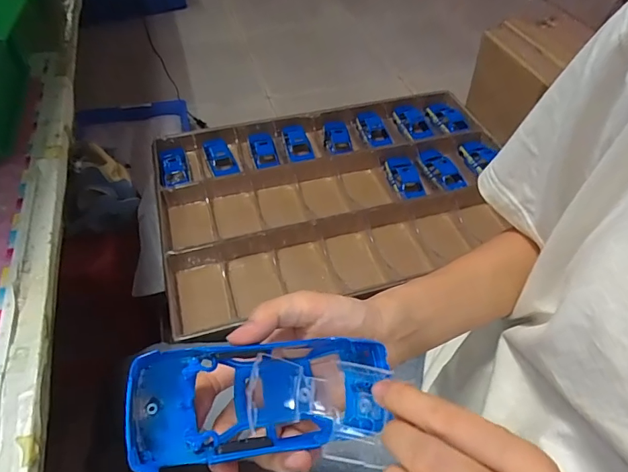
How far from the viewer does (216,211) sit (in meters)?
0.797

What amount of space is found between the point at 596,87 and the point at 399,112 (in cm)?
73.3

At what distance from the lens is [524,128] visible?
33.2cm

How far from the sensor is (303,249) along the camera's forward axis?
2.425ft

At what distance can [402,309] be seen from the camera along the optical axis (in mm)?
283

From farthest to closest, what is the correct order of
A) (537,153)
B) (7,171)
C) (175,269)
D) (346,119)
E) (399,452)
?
(346,119)
(175,269)
(7,171)
(537,153)
(399,452)

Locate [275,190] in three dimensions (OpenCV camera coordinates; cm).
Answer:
(-7.3, -8.5, 82.6)

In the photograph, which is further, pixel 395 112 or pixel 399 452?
pixel 395 112

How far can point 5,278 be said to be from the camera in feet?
1.095

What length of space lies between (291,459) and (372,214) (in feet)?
1.847

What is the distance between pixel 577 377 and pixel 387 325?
0.372ft

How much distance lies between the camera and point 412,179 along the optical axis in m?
0.816

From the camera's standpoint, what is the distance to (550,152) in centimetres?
30.8

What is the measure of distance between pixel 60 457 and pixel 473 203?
944 mm

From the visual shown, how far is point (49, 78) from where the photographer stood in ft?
1.696

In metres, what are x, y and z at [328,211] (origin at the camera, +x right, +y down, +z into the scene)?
(0.028, -0.049, 0.888)

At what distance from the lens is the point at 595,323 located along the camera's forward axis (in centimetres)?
24.1

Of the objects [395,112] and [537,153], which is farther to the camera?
[395,112]

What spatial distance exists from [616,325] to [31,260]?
1.301 feet

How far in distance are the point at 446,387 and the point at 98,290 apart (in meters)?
0.583

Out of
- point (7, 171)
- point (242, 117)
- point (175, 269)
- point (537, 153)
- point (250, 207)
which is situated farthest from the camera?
point (242, 117)

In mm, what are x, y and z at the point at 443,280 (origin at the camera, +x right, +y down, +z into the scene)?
(93, 32, 320)

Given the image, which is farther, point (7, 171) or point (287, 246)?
point (287, 246)
